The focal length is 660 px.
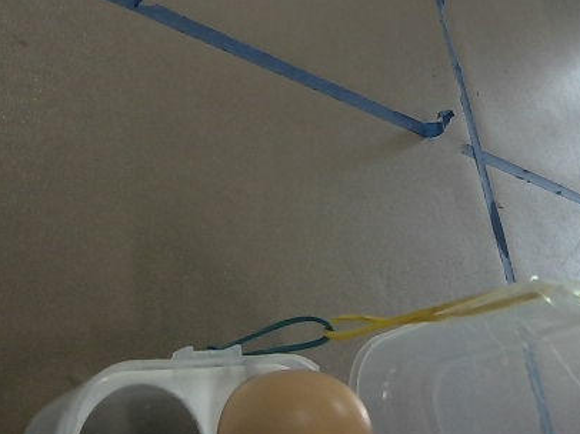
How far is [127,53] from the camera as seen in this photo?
0.275 metres

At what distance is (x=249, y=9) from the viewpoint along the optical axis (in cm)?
34.4

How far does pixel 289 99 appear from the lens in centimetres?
34.0

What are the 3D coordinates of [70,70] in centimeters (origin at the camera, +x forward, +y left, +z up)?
(25.2, 8.4, 5.6)

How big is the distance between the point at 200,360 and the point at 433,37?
1.169 ft

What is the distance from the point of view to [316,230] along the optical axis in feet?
1.036

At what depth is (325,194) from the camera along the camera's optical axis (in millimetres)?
331

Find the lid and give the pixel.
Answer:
(513, 433)

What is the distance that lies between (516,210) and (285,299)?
0.813 ft

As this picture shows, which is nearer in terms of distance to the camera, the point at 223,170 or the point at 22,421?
the point at 22,421

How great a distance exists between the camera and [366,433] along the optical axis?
0.201 meters

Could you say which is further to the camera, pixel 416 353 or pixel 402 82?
pixel 402 82

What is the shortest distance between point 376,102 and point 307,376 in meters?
0.227

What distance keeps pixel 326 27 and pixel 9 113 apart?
0.705 ft

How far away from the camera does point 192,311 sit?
250 millimetres

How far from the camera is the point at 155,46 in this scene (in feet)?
0.944

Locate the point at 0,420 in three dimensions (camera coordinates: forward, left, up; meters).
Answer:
(0.190, 0.083, -0.059)

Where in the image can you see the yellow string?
(427,317)

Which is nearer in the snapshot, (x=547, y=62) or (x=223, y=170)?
(x=223, y=170)
